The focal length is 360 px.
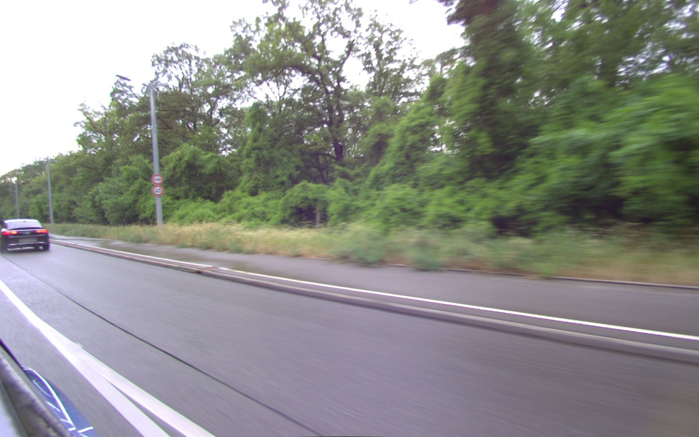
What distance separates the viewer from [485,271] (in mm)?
7603

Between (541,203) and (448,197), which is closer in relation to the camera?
(541,203)

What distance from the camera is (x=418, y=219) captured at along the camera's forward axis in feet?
42.2

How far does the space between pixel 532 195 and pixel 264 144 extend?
65.3 feet

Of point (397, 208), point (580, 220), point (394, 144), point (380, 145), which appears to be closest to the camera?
point (580, 220)

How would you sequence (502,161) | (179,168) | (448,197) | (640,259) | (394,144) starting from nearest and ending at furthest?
1. (640,259)
2. (448,197)
3. (502,161)
4. (394,144)
5. (179,168)

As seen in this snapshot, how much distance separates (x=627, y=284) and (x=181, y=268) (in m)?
10.7

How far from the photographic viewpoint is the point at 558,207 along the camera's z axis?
935 cm

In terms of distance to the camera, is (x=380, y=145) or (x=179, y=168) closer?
(x=380, y=145)

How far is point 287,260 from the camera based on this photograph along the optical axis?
1121 cm

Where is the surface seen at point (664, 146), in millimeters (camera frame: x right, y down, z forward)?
(5793, -1236, 6567)

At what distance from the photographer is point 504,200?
11.0 meters

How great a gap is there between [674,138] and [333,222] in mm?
12994

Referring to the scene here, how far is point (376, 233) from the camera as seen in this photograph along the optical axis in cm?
1092

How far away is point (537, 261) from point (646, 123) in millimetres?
3346

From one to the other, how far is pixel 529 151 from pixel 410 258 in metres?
5.76

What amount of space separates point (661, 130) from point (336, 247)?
26.0ft

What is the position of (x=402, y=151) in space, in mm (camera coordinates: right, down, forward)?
(2995, -3285, 18653)

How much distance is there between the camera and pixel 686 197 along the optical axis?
6.64 meters

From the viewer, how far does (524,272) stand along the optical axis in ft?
24.2

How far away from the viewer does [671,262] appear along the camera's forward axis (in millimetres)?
6335

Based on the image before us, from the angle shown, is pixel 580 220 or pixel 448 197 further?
pixel 448 197

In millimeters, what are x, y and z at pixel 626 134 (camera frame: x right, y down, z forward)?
(5706, -1628, 7342)
